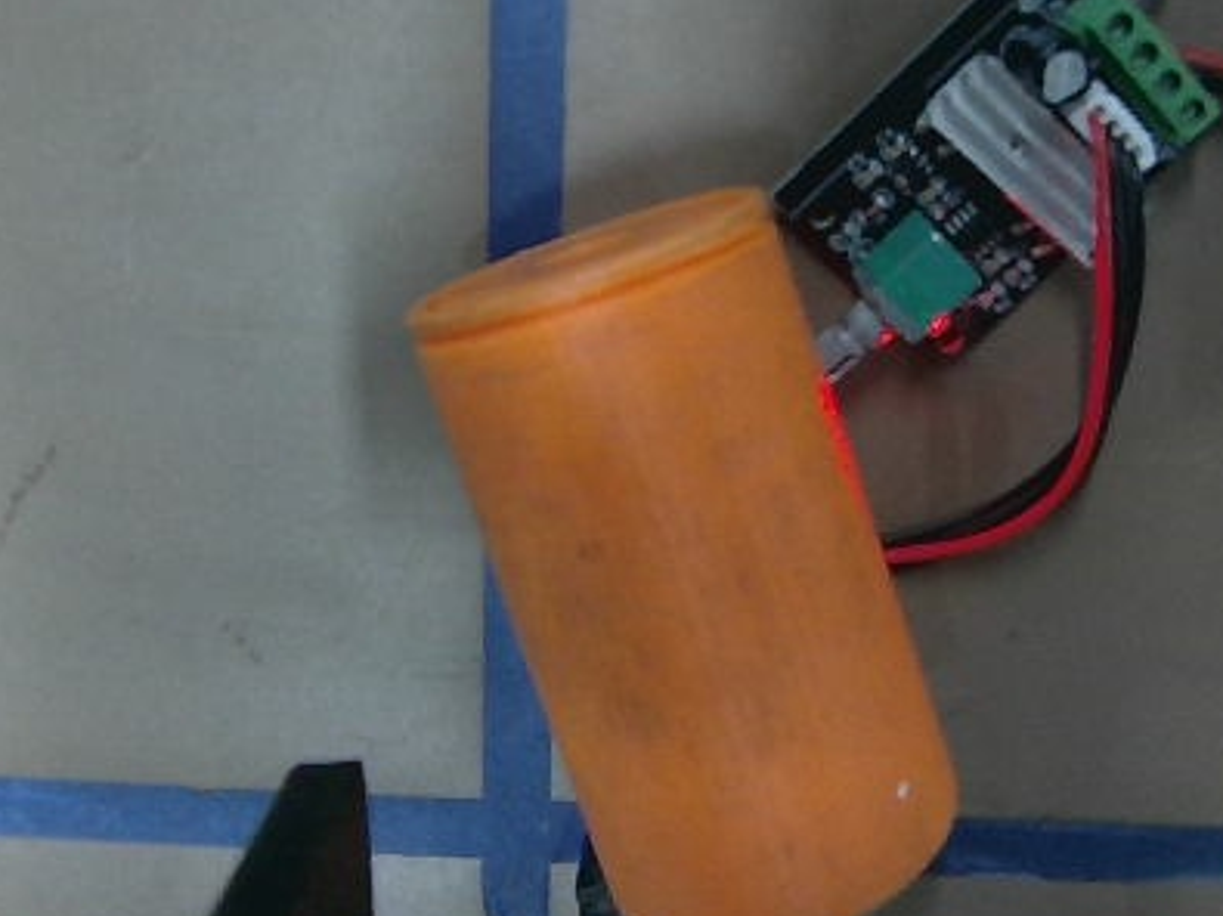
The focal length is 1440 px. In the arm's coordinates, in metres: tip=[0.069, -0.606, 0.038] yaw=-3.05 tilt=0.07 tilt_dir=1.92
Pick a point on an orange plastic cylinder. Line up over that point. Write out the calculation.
Orange plastic cylinder: pixel (623, 372)
Going straight down, the gripper lands at: (788, 746)
Gap right in the image ≈ -0.018 m
Gap up in the image ≈ 0.046 m
Image right, in the arm's axes = (cos(yaw), sin(yaw)) = (cos(-3.05), sin(-3.05)) = (-0.996, -0.091)
Image up, in the arm's axes = (-sin(yaw), cos(yaw)) = (0.091, -0.996)
Move = gap right × image right + gap up × image up = -0.018 × (-0.996, -0.091) + 0.046 × (0.091, -0.996) = (0.022, -0.044) m
Goal = tip + move = (0.069, -0.606) + (0.022, -0.044) = (0.091, -0.650) m
Length of the move = √(0.022² + (-0.044)²) = 0.049 m
Lined up already (within 0.02 m)? 0.049 ≥ 0.02, so no
